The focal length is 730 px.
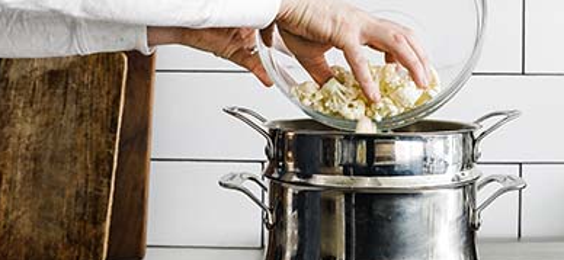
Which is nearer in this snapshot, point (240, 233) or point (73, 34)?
point (73, 34)

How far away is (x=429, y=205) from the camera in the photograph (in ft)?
2.14

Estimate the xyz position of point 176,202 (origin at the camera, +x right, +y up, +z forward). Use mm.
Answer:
(-153, -106, 1091)

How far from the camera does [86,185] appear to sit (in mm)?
1002

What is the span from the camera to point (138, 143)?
3.42 ft

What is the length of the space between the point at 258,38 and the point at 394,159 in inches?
8.2

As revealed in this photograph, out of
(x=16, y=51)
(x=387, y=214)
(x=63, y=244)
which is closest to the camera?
(x=387, y=214)

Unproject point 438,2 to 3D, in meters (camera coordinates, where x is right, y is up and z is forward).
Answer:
(0.18, 0.15, 0.84)

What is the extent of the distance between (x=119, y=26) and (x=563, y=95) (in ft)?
2.13

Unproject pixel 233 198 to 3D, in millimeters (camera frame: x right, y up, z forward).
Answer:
(-70, -100, 1083)

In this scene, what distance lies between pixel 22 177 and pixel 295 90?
1.56 feet

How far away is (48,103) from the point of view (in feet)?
3.38

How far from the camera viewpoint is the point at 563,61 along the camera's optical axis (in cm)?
104

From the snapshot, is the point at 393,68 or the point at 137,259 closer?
the point at 393,68

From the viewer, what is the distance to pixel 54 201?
101cm

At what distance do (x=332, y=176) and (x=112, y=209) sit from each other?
484 millimetres

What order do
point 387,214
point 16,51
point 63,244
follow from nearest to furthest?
1. point 387,214
2. point 16,51
3. point 63,244

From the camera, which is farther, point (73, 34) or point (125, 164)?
point (125, 164)

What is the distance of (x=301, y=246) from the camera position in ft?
2.22

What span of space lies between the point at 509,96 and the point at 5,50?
67 centimetres

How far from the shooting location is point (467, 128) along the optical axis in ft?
2.26

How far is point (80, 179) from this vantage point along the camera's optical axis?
3.30 ft

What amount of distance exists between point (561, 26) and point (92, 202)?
0.70m
